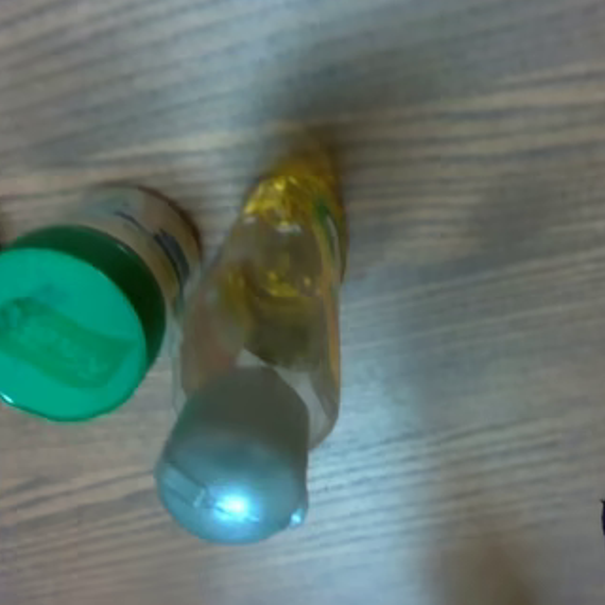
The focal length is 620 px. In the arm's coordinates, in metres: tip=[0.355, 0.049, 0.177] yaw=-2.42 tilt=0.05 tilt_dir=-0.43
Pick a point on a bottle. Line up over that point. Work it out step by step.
Bottle: pixel (258, 358)
Spot straight below the gripper: (322, 266)
Error right in the picture ~ -0.014 m
Error up in the picture ~ -0.002 m
Picture right, in the arm's axes = (cos(yaw), sin(yaw)) = (cos(-2.42), sin(-2.42)) = (-0.751, -0.661)
Picture up, in the arm's axes = (-sin(yaw), cos(yaw)) = (0.661, -0.751)
Move = error right * picture right + error up * picture up = -0.014 * (-0.751, -0.661) + (-0.002) * (0.661, -0.751) = (0.009, 0.011) m
New position = tip + move = (0.355, 0.049) + (0.009, 0.011) = (0.364, 0.060) m
Distance to move = sqrt(0.009**2 + 0.011**2) = 0.014 m
Already lined up (within 0.02 m)? 0.014 < 0.02, so yes
